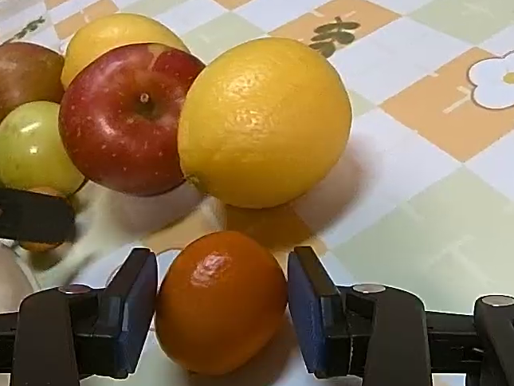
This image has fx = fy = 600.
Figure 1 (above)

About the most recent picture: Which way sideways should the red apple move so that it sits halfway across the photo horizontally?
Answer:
right
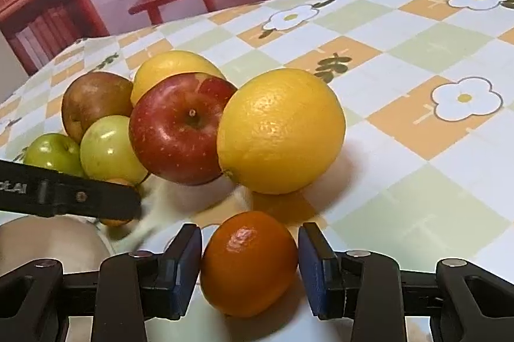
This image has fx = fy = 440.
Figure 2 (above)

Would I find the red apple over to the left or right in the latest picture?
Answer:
left
